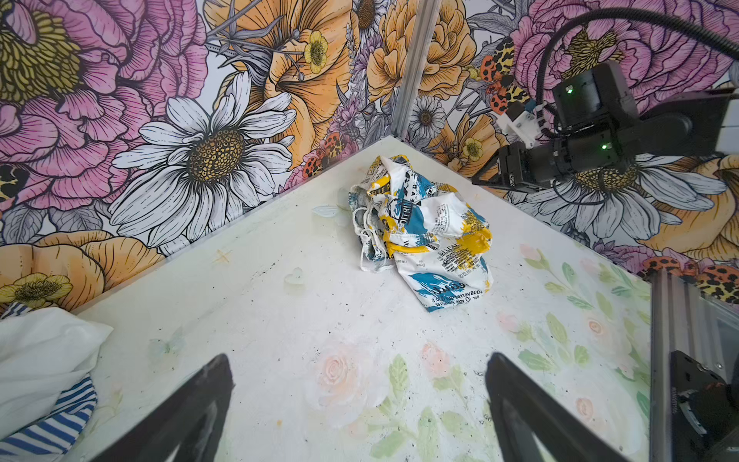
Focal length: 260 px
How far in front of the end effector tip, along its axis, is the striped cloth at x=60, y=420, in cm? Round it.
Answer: around 11 centimeters
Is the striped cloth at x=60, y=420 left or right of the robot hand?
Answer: left
